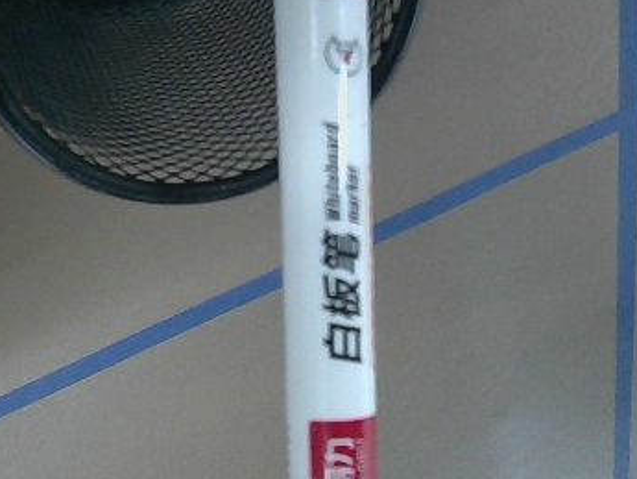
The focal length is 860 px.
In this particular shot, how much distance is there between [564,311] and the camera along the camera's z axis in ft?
1.42

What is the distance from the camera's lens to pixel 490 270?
15.50 inches

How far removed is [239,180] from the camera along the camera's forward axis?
0.20m

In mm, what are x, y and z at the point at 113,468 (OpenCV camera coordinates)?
(-93, 104, 384)

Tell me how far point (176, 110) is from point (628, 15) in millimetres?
201

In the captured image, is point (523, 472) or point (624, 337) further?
point (523, 472)

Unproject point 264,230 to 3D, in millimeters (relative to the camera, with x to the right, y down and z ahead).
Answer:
(-21, -4, 333)

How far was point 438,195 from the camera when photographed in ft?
1.17

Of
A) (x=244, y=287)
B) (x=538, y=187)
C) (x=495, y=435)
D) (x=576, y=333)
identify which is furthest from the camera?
(x=495, y=435)

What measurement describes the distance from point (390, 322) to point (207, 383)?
87 mm

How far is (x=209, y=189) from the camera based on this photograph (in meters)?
0.19

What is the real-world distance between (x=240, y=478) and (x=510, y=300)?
157mm

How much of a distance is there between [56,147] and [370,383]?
3.26 inches

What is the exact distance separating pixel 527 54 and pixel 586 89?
3.7 cm

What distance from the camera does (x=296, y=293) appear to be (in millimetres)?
134

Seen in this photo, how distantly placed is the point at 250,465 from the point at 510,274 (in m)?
0.15

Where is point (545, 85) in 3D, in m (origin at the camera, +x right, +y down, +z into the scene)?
(0.088, -0.060, 0.341)

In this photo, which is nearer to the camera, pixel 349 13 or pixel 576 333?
pixel 349 13

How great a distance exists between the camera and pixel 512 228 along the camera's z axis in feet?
1.25

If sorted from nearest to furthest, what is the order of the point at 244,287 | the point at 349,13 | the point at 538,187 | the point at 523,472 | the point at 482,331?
1. the point at 349,13
2. the point at 244,287
3. the point at 538,187
4. the point at 482,331
5. the point at 523,472

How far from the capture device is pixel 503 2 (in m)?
0.31

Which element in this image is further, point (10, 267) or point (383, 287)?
point (383, 287)

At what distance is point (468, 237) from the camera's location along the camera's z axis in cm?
37.6
